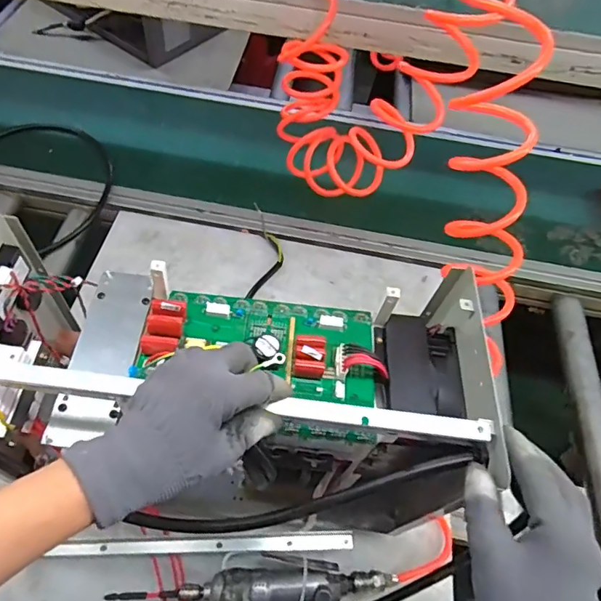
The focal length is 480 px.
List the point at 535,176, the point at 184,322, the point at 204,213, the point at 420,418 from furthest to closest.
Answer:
1. the point at 535,176
2. the point at 204,213
3. the point at 184,322
4. the point at 420,418

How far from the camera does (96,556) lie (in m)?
0.557

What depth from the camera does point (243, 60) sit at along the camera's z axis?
110.5cm

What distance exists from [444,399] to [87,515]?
307 millimetres

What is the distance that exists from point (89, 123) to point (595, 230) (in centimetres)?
109.0

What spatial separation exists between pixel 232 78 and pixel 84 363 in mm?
895

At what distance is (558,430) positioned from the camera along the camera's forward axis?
1.362 meters

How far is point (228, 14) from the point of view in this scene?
56.5 centimetres

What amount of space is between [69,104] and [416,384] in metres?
1.039

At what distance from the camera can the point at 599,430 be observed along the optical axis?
2.469ft

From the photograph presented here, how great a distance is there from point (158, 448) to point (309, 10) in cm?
52.4

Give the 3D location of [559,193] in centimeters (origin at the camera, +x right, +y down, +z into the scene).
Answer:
(53.9, -22.7, 102.0)

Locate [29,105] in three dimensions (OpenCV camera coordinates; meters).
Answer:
(-0.638, -0.459, 1.053)

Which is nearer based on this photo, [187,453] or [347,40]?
[187,453]

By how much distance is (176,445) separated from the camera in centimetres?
30.2

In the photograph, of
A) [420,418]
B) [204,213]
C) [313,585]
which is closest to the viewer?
[420,418]

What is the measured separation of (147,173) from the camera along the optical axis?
2.978 ft

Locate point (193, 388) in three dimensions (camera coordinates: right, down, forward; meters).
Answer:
(-0.070, 0.056, 0.307)

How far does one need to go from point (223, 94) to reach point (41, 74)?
447 mm

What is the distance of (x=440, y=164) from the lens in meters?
0.897

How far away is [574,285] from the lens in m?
0.893

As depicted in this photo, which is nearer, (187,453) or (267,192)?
(187,453)

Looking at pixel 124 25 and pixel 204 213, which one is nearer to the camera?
pixel 204 213
